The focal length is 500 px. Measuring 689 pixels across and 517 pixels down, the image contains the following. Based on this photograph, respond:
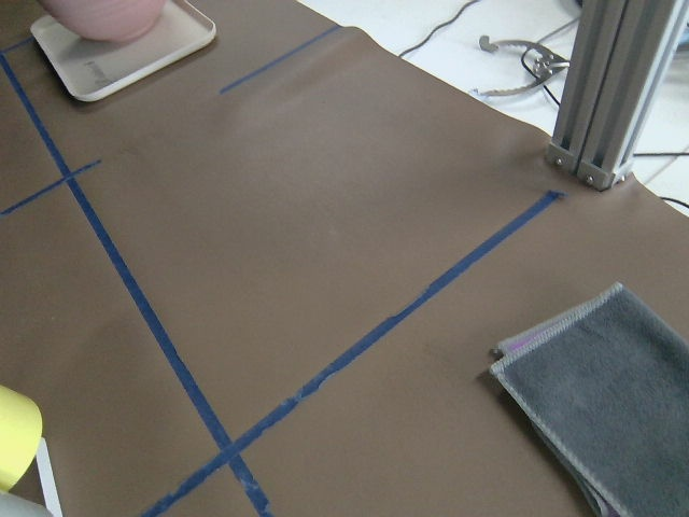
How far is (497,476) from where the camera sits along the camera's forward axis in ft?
1.012

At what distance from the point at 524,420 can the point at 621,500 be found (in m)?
0.067

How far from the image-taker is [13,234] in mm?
490

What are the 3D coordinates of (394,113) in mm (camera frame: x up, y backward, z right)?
(140, -487, 48)

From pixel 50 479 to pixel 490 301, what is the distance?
34.4cm

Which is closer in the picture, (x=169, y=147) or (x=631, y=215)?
(x=631, y=215)

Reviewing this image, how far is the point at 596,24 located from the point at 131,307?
42.4 cm

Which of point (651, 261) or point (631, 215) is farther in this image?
point (631, 215)

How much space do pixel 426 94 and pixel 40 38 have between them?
0.537 m

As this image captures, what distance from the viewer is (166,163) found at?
0.505 meters

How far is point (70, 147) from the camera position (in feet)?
1.783

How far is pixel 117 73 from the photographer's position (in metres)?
0.601

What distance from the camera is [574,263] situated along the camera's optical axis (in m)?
0.370

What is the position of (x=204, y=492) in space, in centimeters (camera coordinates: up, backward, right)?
(-15.9, -33.4, -9.5)

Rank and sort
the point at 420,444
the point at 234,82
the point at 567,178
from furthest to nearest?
the point at 234,82 → the point at 567,178 → the point at 420,444

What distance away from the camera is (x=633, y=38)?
34.7 centimetres

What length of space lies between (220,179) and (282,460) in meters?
0.269

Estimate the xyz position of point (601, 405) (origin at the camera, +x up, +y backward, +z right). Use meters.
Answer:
(-0.094, -0.315, 0.162)

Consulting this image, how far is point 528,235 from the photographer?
0.390 m

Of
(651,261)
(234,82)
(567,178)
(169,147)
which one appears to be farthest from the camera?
(234,82)

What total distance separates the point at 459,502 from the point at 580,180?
269 millimetres

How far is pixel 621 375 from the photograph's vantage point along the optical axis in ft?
1.057

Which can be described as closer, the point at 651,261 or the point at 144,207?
the point at 651,261
